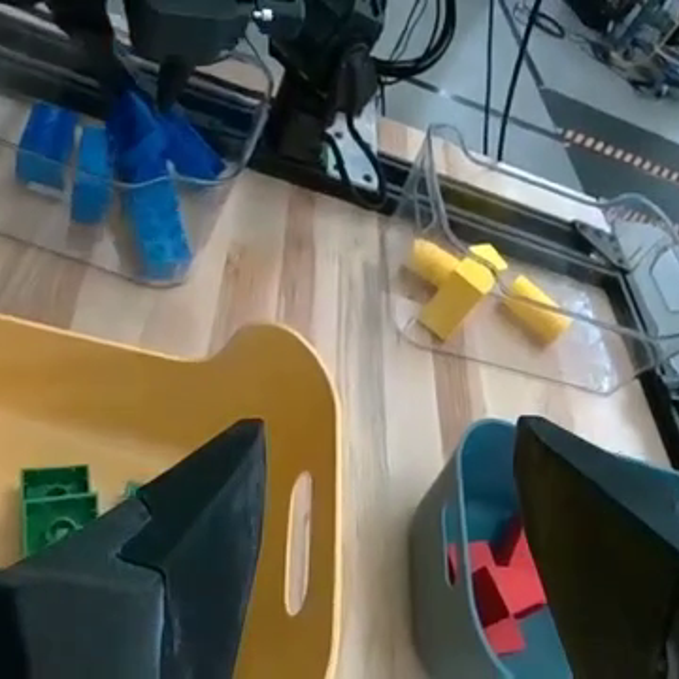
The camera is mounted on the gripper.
Q1. What would you say the width of the blue block near 46,140 is, in millimetres? Leave out the unit.
A1. 37

Q2. Please determine how far apart the green block near 49,481 and the blue block near 46,140 are. (in millimetres) Leave out the unit.
A2. 266

Q3. depth from camera for the green block near 49,481
(in millimetres) Leave out the unit.
A3. 314

Q4. Please report the distance between the lens and the blue block near 46,140. (in millimetres) Leave out the unit.
A4. 448

